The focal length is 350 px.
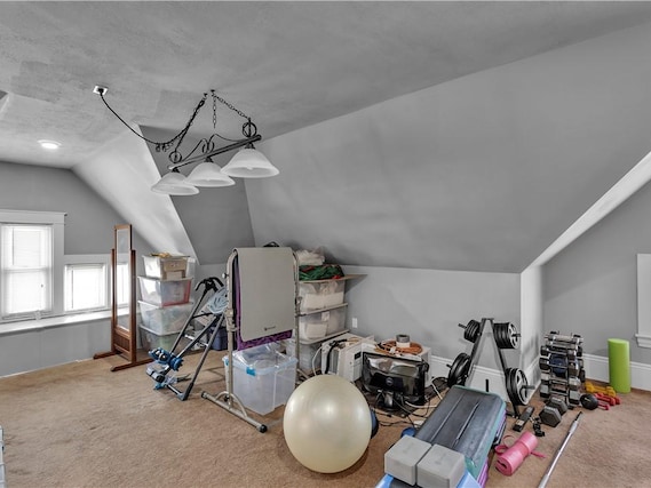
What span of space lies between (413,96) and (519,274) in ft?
6.84

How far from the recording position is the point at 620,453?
8.49ft

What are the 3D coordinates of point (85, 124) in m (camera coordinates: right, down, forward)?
(-2.16, -1.08, 3.13)

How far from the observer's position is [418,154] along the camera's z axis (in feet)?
9.68

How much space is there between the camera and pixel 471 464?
1953mm

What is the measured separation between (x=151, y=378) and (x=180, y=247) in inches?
73.1

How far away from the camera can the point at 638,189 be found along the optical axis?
11.9ft

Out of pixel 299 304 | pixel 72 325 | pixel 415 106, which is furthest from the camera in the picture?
pixel 72 325

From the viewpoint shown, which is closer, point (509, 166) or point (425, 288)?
point (509, 166)

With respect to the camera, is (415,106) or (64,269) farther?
(64,269)

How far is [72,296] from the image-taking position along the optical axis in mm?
4827

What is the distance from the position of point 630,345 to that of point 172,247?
5.78 m

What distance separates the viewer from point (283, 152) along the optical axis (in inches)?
147

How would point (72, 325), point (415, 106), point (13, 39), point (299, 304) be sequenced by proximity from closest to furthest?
1. point (13, 39)
2. point (415, 106)
3. point (299, 304)
4. point (72, 325)

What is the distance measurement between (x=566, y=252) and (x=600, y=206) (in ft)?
4.02

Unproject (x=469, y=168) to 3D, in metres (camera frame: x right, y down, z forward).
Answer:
(1.16, -0.61, 2.84)

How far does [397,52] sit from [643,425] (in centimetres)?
358

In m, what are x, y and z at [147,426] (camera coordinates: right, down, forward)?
(-1.51, 1.55, 2.95)

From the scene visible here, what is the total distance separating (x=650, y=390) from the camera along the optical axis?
3.62 metres

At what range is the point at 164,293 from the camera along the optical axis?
15.7 ft

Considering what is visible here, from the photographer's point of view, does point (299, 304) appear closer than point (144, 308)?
Yes

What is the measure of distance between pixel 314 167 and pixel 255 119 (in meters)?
0.83

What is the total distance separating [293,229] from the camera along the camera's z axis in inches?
188
